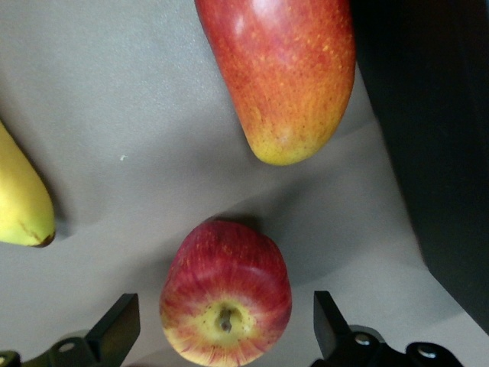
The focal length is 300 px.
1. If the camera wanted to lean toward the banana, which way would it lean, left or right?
Left.
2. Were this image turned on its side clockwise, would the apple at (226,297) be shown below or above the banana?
Below.
